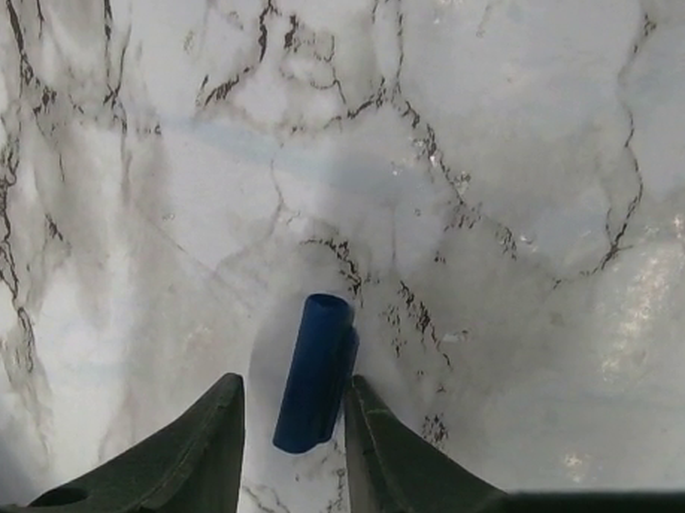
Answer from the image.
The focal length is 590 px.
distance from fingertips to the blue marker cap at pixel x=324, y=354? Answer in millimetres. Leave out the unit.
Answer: 13
